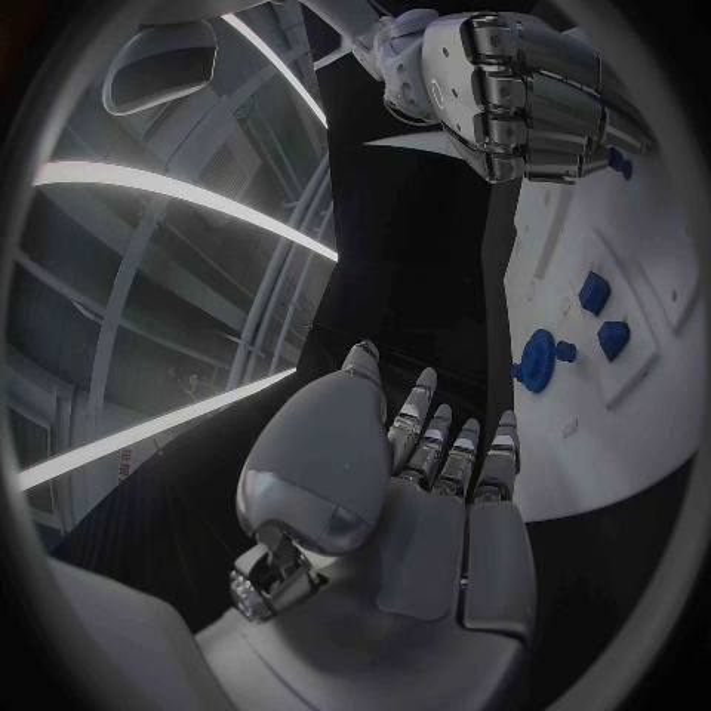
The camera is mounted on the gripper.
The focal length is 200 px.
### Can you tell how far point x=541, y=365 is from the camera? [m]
0.12m

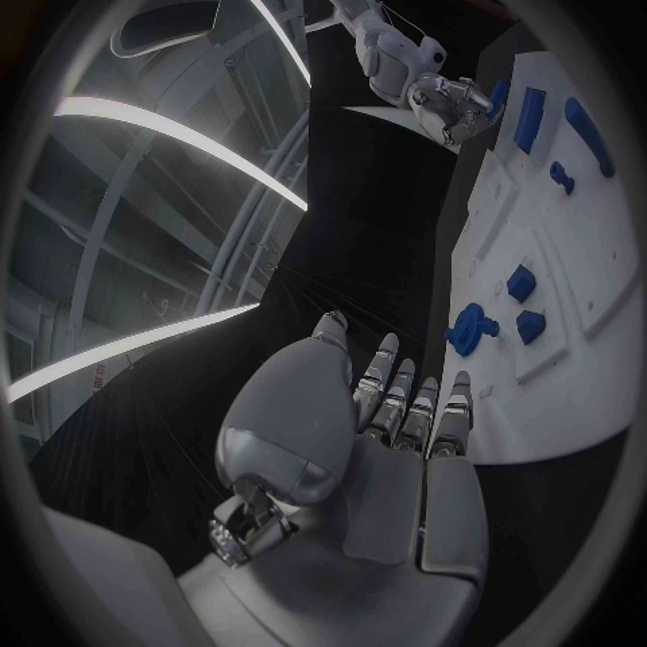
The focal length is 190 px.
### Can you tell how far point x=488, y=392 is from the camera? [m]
0.10m

